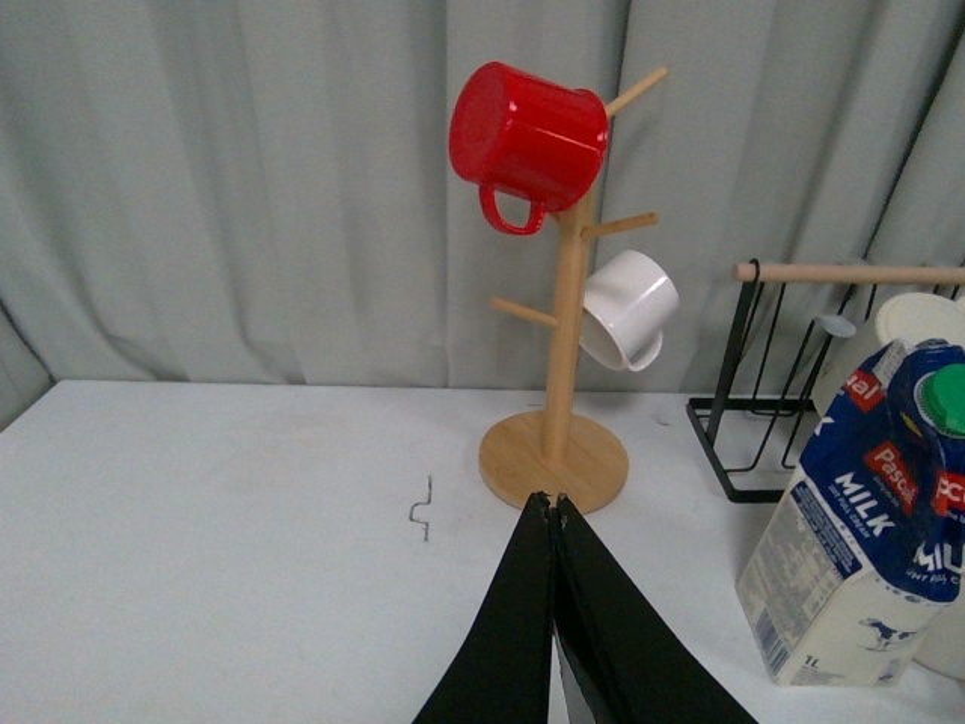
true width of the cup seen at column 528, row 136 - 89 mm
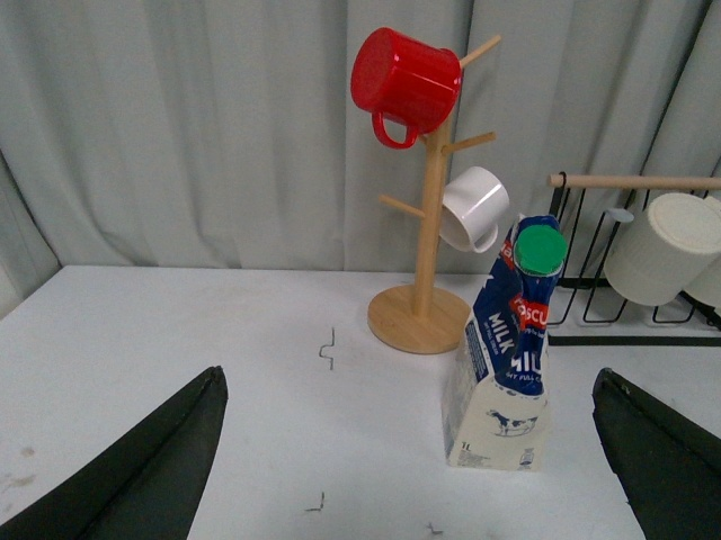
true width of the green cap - 31 mm
